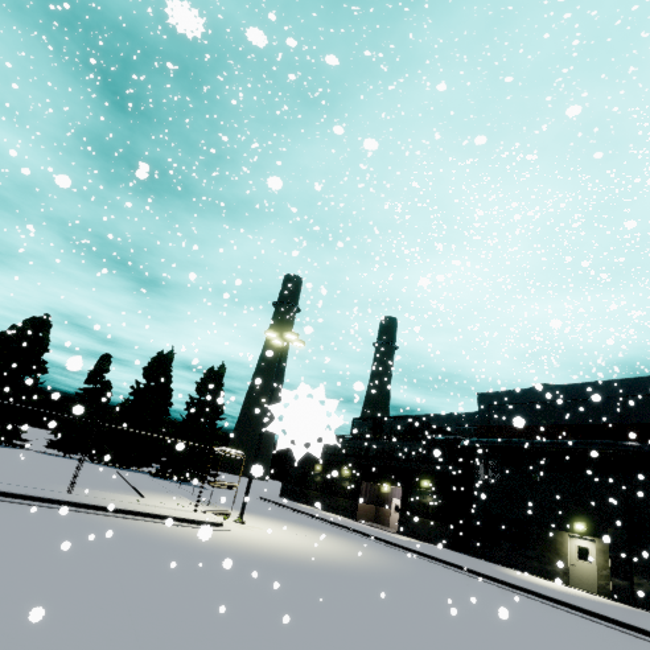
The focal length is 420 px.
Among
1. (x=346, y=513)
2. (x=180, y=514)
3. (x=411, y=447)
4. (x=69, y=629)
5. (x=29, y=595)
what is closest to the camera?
(x=69, y=629)

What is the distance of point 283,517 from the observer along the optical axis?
30.6 meters

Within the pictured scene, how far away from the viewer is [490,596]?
1633 cm

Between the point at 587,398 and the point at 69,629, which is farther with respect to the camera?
the point at 587,398

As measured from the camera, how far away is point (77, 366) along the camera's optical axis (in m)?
3.63

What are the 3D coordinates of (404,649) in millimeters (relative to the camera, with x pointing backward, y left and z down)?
(-8574, -1584, 6372)

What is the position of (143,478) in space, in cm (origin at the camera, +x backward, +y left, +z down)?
(-3546, 1483, 1259)

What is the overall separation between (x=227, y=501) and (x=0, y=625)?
29.9 m

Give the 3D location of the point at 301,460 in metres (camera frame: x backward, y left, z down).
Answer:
(-53.12, 2.78, 16.73)

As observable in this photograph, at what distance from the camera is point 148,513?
57.6 feet

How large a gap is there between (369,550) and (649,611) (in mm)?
12978

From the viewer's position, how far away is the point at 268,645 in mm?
7401

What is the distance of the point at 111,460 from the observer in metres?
46.4

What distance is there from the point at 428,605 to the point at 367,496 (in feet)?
97.1

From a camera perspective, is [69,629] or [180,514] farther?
[180,514]

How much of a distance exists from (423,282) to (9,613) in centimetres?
800

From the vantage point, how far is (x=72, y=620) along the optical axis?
6.82 m

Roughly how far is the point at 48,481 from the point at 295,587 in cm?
1711

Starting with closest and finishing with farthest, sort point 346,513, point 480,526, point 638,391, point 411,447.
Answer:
point 638,391 < point 480,526 < point 411,447 < point 346,513

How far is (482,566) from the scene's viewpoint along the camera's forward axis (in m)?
23.3

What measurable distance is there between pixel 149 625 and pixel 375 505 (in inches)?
1460

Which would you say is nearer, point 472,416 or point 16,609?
point 16,609

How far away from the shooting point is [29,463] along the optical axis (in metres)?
30.5
